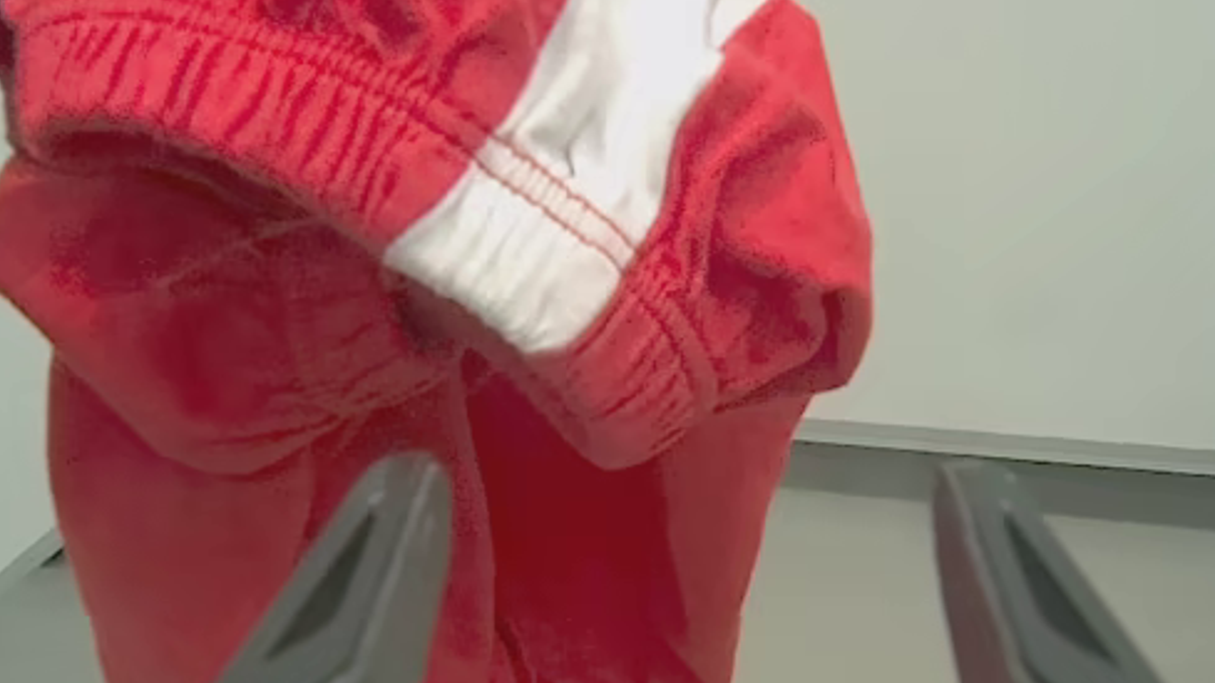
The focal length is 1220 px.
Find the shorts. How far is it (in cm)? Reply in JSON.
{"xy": [301, 26], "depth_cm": 14.3}
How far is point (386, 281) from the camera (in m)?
0.164
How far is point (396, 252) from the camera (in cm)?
14.2
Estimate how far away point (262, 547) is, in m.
0.182
